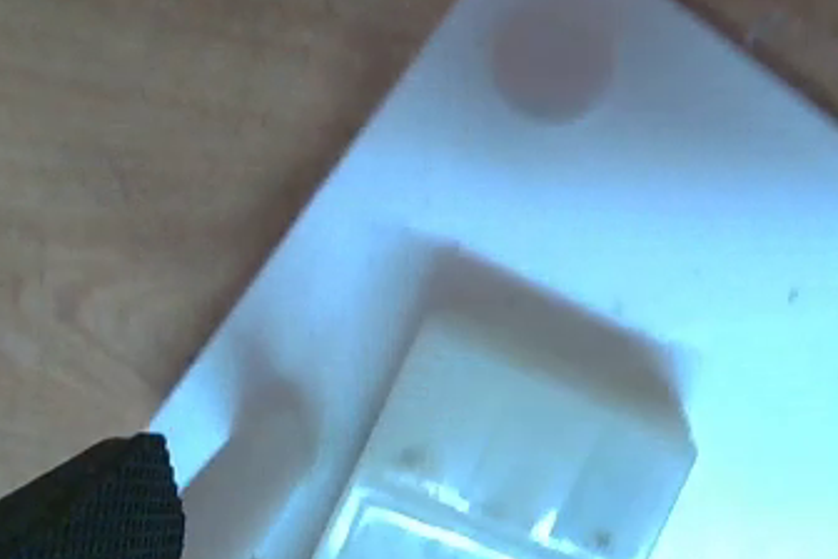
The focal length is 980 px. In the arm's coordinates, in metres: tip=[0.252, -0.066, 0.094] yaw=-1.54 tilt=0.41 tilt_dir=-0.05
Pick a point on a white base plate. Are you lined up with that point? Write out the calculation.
White base plate: at (799, 253)
Spot straight below the gripper: (563, 326)
Offset right in the image ≈ 0.040 m
Offset up in the image ≈ 0.011 m
Image right, in the arm's axes = (cos(yaw), sin(yaw)) = (cos(-1.54), sin(-1.54)) = (0.031, -1.000)
Image up, in the arm's axes = (-sin(yaw), cos(yaw)) = (1.000, 0.031)
Move = offset right × image right + offset up × image up = 0.040 × (0.031, -1.000) + 0.011 × (1.000, 0.031) = (0.012, -0.040) m
Target = tip + move = (0.252, -0.066) + (0.012, -0.040) = (0.264, -0.106) m
Length of the move = √(0.012² + (-0.040)²) = 0.042 m
Lined up (within 0.02 m)? 0.042 ≥ 0.02, so no
